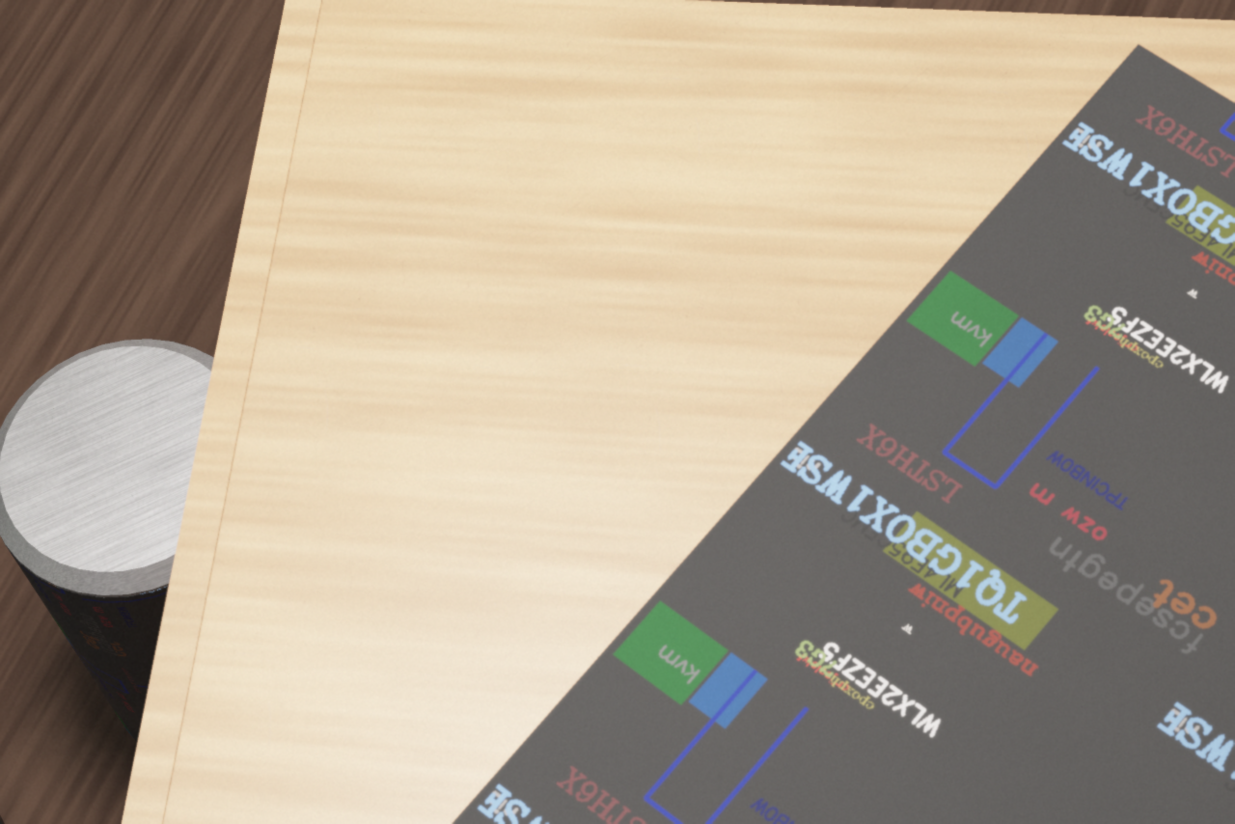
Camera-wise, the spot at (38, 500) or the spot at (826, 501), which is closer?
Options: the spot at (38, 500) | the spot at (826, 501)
the spot at (826, 501)
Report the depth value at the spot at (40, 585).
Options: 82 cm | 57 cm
82 cm
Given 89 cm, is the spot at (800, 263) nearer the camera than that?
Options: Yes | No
Yes
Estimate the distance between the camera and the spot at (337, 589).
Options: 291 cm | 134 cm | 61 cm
61 cm
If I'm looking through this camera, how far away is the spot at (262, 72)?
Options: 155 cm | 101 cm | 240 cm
101 cm
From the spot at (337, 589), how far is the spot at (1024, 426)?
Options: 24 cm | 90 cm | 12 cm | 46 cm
12 cm
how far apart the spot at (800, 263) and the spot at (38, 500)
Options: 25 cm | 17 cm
25 cm
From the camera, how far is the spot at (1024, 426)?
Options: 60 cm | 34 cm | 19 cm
60 cm
